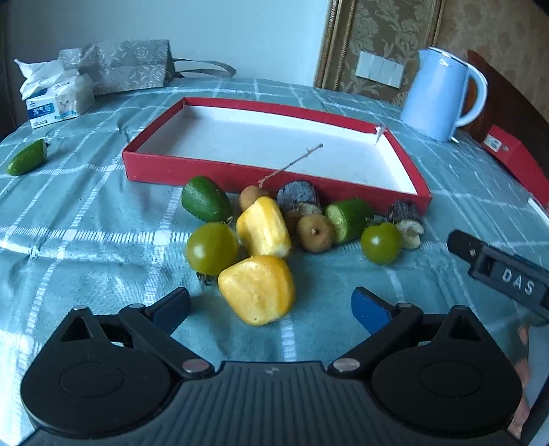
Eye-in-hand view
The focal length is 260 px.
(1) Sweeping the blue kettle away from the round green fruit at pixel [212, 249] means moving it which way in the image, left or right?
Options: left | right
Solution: right
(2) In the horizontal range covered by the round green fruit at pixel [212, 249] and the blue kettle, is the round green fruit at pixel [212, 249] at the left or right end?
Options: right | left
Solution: left
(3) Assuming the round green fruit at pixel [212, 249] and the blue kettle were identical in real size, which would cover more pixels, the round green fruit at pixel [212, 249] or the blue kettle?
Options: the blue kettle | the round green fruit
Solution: the round green fruit
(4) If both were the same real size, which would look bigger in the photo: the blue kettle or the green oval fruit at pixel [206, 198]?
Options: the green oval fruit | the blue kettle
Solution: the green oval fruit
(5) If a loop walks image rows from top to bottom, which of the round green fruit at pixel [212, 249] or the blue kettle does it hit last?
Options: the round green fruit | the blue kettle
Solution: the round green fruit
